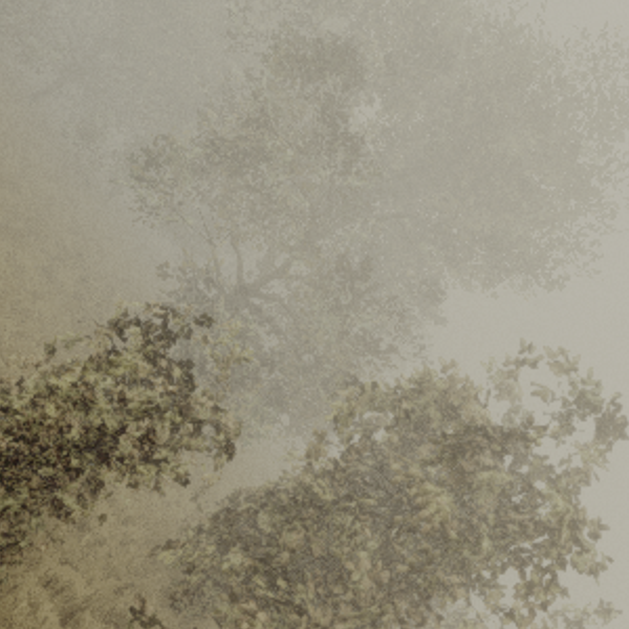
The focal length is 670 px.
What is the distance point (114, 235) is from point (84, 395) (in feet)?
93.9

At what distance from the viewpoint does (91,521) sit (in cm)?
1128

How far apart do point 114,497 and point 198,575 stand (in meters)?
2.84

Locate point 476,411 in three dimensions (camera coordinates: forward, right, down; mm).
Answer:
(8533, 2160, 1303)

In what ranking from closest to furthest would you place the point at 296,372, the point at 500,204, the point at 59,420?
the point at 59,420, the point at 296,372, the point at 500,204

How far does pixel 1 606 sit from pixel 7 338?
7.08 meters

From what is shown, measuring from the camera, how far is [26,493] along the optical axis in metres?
6.82

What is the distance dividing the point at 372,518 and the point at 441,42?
15592 millimetres

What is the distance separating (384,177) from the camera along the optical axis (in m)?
23.7

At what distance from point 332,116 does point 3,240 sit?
8734 mm

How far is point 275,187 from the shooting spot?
19618 mm

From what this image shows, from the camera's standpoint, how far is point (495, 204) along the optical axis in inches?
790

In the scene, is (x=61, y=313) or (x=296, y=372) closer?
(x=61, y=313)

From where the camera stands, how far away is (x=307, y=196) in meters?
20.4

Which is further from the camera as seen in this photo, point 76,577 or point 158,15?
point 158,15

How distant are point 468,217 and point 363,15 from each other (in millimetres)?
7996

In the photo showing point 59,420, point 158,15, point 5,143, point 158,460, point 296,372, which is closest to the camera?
point 59,420

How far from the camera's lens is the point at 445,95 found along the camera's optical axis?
22.8m

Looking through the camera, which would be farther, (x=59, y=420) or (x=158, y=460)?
(x=158, y=460)

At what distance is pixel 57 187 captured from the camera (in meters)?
28.5

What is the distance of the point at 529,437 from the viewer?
7017mm
